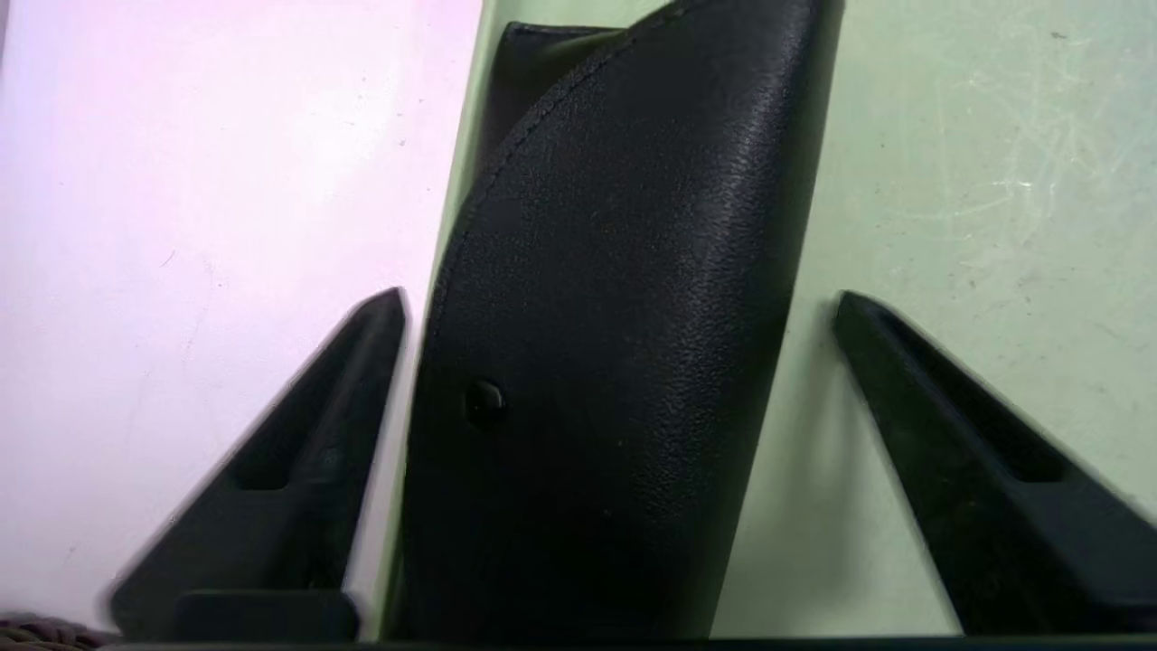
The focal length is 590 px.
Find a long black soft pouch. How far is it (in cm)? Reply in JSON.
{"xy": [616, 274], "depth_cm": 10.5}
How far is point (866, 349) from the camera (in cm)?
10.9
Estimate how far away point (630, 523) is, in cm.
10.6
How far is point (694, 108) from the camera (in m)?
0.099
